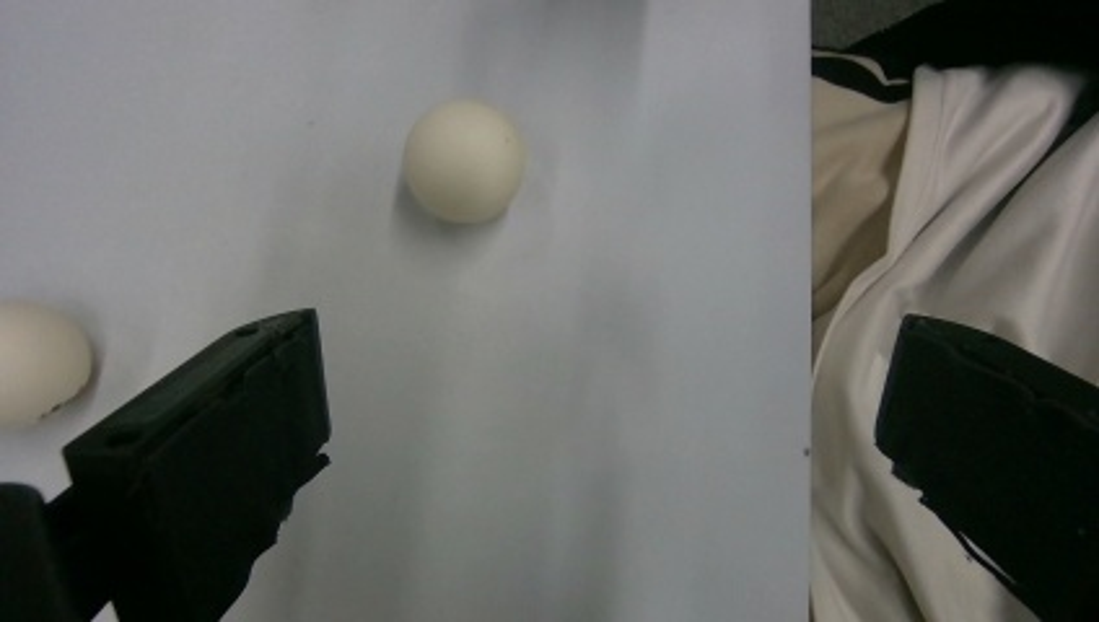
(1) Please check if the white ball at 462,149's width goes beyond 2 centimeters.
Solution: Yes.
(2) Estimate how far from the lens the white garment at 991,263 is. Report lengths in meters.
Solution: 0.228 meters.
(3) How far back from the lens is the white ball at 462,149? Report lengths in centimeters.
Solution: 17.2 centimeters.
